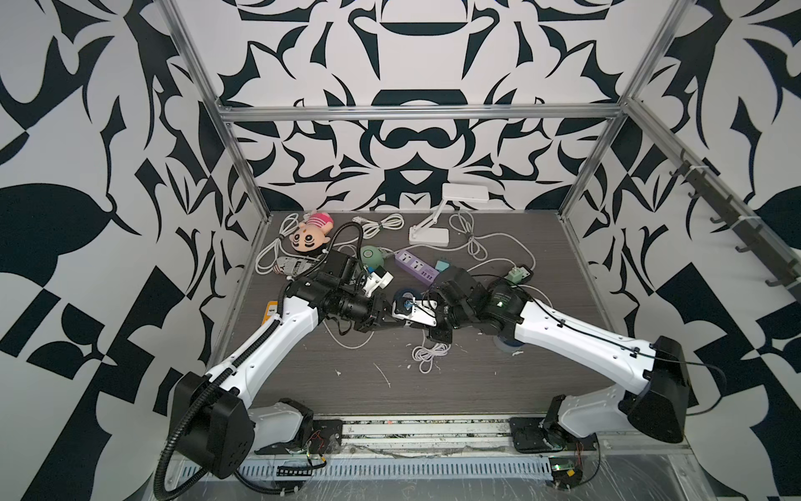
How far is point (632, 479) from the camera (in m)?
0.704
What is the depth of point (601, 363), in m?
0.448
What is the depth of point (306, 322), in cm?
52.0
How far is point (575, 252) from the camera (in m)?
1.149
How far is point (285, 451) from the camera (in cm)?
72.9
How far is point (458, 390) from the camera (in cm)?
82.1
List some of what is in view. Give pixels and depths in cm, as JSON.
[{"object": "cartoon head toy", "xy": [314, 228], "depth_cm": 106.8}]
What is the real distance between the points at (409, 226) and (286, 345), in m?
0.711
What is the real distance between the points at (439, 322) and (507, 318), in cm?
16.4
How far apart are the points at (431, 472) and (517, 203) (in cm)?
94.4
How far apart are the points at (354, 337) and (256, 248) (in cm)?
54.8
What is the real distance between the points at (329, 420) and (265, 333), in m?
0.415
